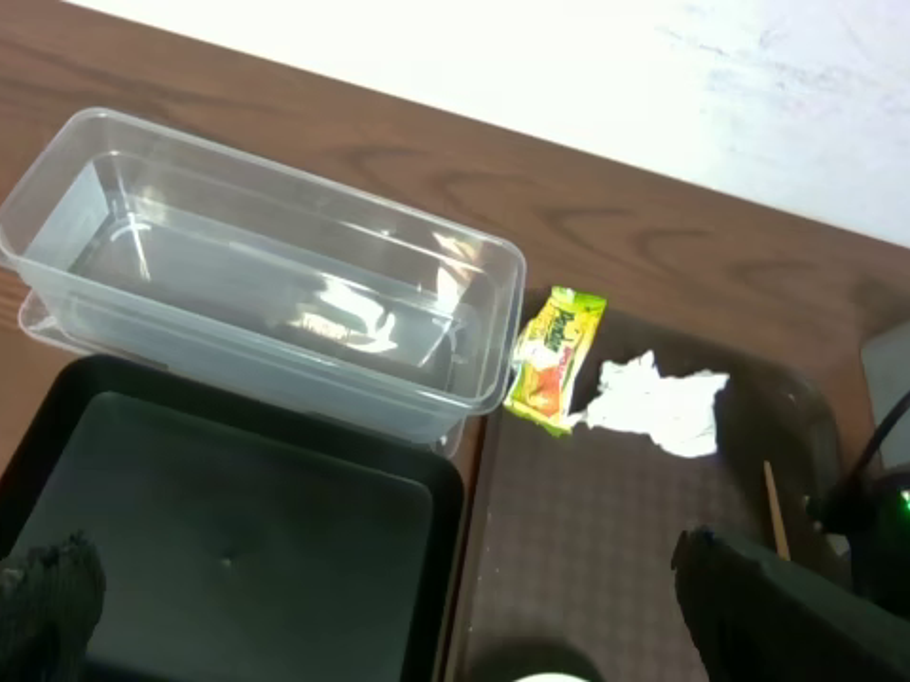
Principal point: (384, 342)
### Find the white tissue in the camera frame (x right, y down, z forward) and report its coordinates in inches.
(8.1, 1.9, 18.9)

